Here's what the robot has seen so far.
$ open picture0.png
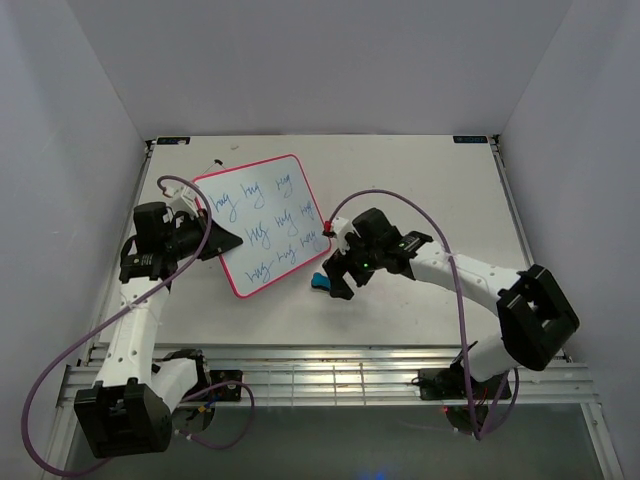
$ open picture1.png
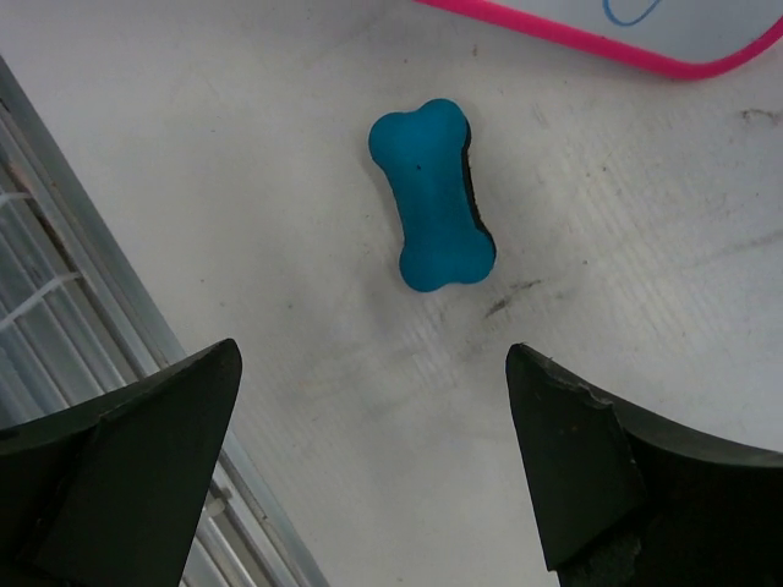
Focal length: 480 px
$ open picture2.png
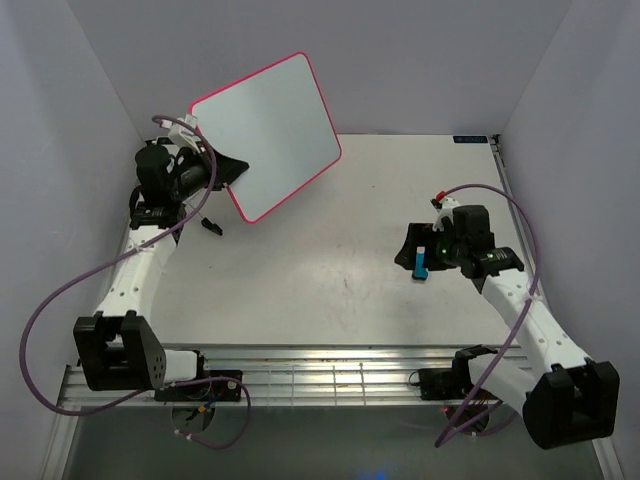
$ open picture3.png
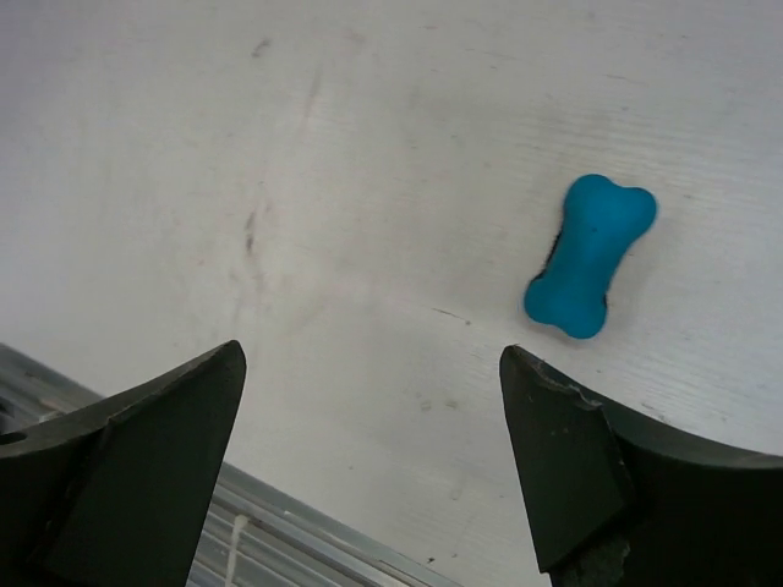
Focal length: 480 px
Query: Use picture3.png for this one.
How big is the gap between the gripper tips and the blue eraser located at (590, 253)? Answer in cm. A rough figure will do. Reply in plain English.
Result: Estimated at 12 centimeters.
